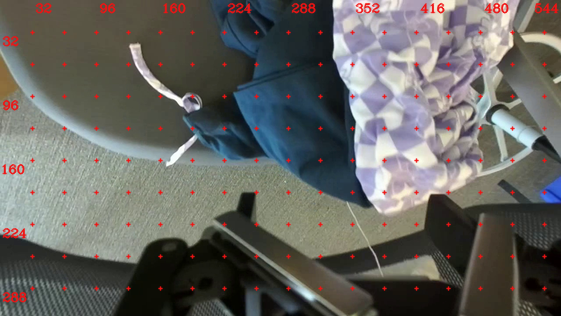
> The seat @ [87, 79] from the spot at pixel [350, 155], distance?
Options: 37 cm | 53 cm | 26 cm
26 cm
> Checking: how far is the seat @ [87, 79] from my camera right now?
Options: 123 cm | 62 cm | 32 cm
32 cm
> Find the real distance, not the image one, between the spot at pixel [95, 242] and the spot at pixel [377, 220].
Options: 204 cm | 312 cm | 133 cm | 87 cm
133 cm
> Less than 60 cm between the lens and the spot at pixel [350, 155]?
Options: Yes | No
Yes
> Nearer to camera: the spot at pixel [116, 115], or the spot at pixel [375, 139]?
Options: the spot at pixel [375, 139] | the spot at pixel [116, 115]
the spot at pixel [375, 139]
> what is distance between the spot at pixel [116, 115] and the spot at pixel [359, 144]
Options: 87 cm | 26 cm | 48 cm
26 cm
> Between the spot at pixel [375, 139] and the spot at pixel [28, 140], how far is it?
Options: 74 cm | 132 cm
132 cm
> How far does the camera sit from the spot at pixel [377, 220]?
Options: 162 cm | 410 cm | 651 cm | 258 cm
162 cm
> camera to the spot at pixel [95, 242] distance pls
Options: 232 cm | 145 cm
145 cm
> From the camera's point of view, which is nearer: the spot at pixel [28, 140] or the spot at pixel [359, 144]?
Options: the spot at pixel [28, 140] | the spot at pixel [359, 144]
the spot at pixel [359, 144]
